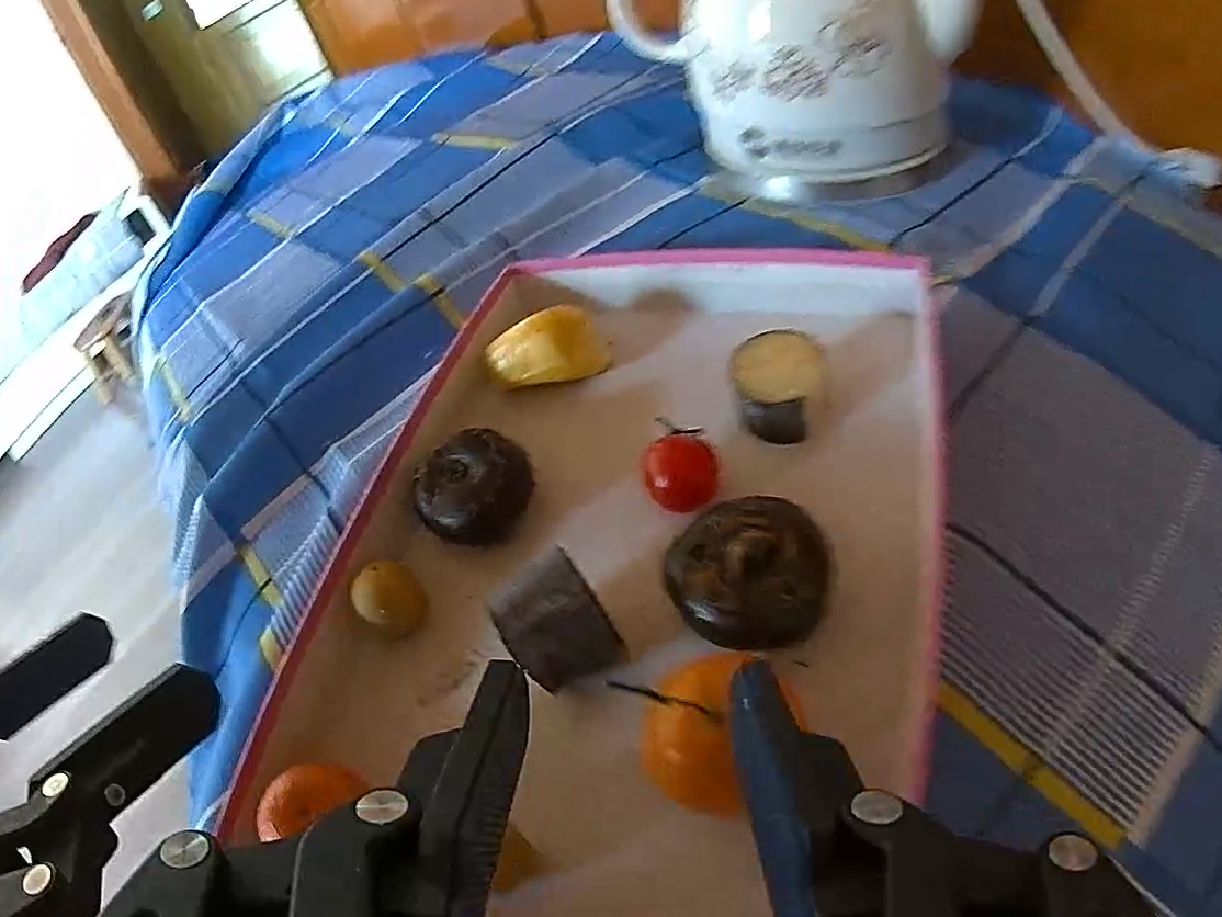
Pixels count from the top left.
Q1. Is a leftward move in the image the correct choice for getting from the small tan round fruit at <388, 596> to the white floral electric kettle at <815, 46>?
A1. no

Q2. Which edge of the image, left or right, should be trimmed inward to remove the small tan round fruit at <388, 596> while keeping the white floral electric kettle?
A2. left

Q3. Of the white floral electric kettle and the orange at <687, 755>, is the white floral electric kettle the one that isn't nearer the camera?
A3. yes

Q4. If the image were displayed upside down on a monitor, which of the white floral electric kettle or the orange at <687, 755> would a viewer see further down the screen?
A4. the white floral electric kettle

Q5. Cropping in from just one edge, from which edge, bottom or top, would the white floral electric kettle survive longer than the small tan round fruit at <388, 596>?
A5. bottom

